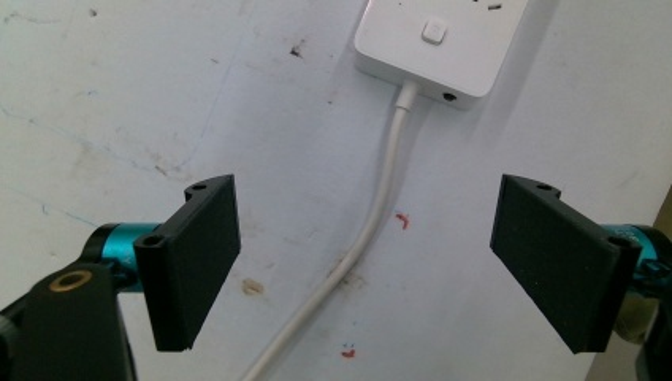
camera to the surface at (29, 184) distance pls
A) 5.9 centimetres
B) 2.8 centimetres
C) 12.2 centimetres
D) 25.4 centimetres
D
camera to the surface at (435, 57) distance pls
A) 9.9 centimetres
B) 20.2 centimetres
B
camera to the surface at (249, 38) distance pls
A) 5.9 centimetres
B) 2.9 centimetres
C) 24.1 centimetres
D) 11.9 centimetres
C
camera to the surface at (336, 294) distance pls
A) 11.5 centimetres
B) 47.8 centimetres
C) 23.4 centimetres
C
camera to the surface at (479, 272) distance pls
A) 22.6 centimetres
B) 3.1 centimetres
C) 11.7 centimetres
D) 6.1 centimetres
A
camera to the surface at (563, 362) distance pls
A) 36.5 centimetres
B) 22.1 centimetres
B
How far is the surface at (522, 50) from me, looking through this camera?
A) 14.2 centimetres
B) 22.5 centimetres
B
